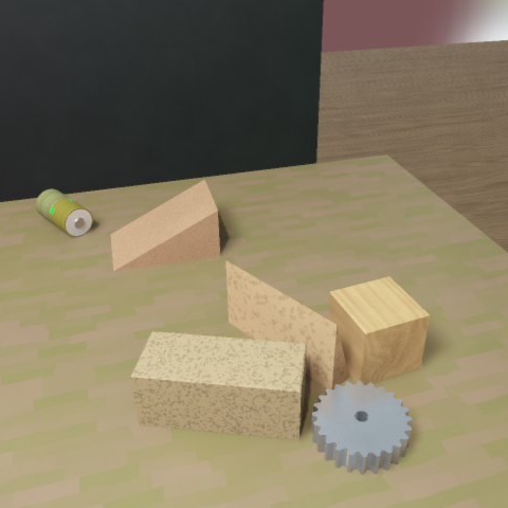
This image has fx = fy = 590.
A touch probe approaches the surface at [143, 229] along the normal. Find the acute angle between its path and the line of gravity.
roughly 26°
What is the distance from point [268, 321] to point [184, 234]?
roughly 12.3 centimetres
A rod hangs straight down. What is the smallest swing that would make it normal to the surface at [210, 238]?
roughly 90°
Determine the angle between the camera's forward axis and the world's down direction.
roughly 58°
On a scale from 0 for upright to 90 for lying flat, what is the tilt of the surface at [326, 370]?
roughly 0°
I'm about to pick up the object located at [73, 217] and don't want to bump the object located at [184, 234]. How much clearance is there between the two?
roughly 1.8 centimetres
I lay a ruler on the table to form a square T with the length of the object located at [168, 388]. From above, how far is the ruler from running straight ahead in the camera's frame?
roughly 9°
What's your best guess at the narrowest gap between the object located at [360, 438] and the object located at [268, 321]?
roughly 0.8 centimetres
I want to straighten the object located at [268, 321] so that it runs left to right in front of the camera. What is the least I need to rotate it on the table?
roughly 47°
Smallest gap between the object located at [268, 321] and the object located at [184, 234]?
roughly 7.6 centimetres
